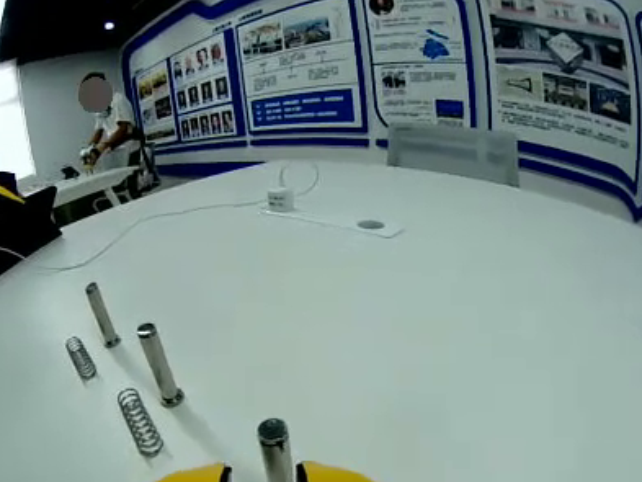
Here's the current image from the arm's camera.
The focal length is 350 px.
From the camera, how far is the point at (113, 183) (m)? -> around 1.98 m
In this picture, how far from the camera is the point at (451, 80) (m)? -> around 1.84 m
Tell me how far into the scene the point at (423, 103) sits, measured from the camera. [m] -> around 2.00 m
